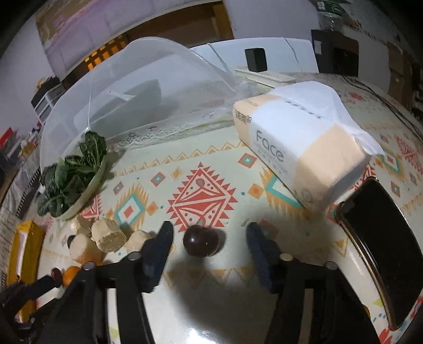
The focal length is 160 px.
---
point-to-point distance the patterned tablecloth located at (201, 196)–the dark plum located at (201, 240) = 6.2 cm
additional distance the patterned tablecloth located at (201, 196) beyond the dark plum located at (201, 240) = 5.5 cm
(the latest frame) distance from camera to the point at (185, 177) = 19.2 cm
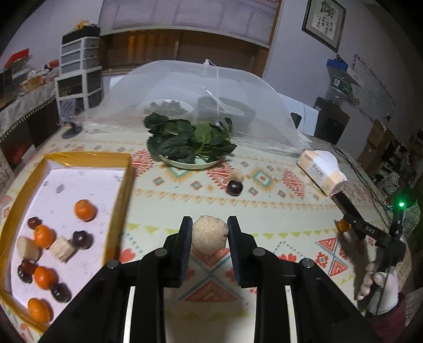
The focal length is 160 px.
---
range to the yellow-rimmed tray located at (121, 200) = 21.5 cm
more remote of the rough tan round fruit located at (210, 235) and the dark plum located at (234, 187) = the dark plum
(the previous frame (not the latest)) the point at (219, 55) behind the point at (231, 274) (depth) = 43.0 cm
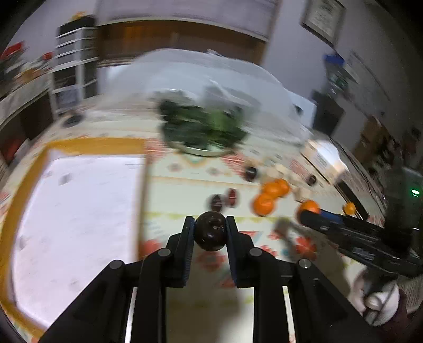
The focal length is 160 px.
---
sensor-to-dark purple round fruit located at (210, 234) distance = 11.1 cm
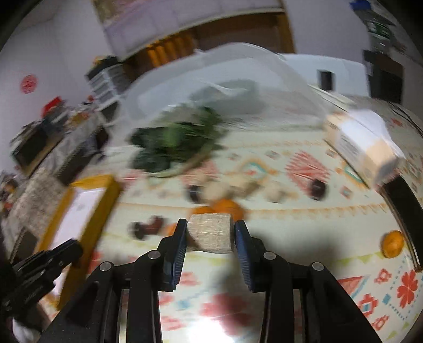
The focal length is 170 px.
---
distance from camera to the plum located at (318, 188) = 17.9 cm
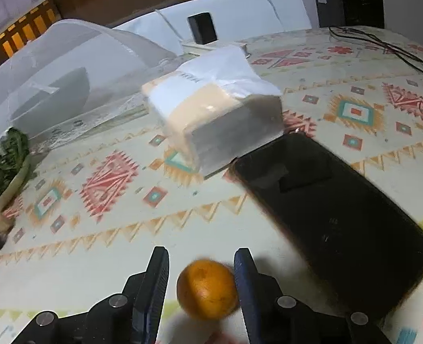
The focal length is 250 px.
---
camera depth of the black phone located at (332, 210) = 14.2 cm
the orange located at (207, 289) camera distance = 10.9 cm
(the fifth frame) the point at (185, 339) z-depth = 11.7 cm
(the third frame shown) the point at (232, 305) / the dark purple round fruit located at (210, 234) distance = 11.6 cm
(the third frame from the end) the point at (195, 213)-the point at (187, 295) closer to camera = the point at (187, 295)
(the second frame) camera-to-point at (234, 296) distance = 16.8 cm
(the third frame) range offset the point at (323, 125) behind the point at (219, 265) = 111.4 cm
